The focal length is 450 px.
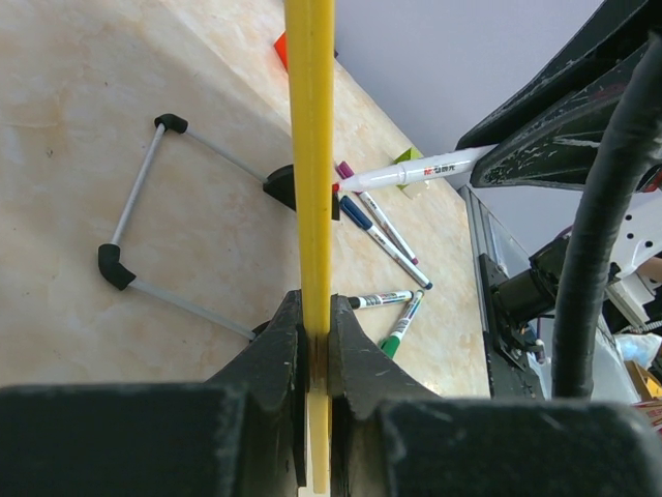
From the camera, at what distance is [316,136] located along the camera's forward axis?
0.07 meters

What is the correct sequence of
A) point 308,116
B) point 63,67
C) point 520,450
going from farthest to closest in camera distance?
point 63,67, point 308,116, point 520,450

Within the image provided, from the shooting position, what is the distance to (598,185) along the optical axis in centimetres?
8.6

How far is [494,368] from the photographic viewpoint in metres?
0.52

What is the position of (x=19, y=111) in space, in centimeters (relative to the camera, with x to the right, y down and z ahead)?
(-17.5, -7.7, 24.3)

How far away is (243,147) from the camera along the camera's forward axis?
0.39m

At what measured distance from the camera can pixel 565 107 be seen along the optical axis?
0.626 feet

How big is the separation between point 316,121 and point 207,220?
25.0 cm

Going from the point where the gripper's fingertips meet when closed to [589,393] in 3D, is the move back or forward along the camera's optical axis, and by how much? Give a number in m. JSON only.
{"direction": "back", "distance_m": 0.050}

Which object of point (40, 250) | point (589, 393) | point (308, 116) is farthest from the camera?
point (40, 250)

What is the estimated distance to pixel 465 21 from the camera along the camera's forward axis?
70.6 centimetres

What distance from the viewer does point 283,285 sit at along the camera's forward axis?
331 mm

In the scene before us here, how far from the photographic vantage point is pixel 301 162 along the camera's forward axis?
0.08 meters

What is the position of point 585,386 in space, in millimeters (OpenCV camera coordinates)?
(55, 30, 98)

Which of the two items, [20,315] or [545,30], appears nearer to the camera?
[20,315]

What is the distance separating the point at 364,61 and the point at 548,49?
0.958ft

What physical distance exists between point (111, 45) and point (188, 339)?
0.780ft

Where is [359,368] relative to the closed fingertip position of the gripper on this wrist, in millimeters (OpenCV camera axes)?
(10, 4, -60)

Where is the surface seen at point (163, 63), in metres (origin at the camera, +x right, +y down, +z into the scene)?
(-0.141, -0.155, 0.369)

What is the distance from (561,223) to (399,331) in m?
0.64

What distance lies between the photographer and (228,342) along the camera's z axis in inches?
10.46

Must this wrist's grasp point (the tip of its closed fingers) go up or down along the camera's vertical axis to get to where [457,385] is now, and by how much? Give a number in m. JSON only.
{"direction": "down", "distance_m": 0.115}

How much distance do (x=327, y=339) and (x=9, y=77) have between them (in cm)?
26.2

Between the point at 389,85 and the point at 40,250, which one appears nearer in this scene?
the point at 40,250

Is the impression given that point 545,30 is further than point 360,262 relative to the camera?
Yes

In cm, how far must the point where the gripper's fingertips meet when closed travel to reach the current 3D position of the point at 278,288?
18.0
